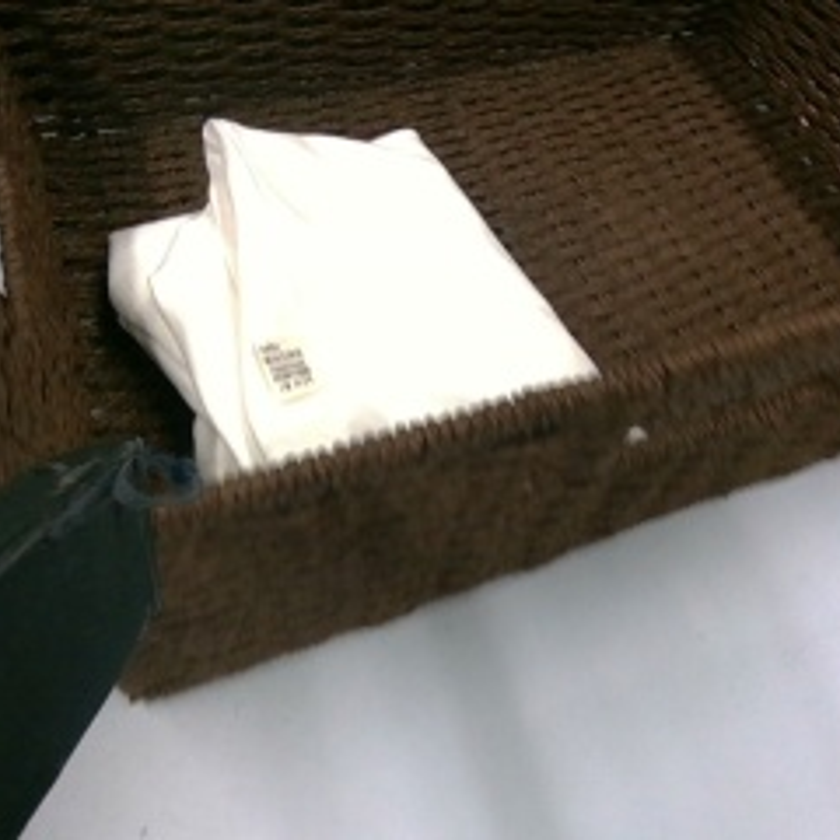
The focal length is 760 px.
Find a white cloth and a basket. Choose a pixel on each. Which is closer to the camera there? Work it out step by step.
White cloth: at (330, 306), depth ~ 27.0 cm
Basket: at (820, 250), depth ~ 35.5 cm
Comparison: 27.0 < 35.5
Closer to the camera: white cloth
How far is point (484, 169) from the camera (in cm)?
36.3
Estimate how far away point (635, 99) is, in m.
0.40
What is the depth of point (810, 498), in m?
0.29
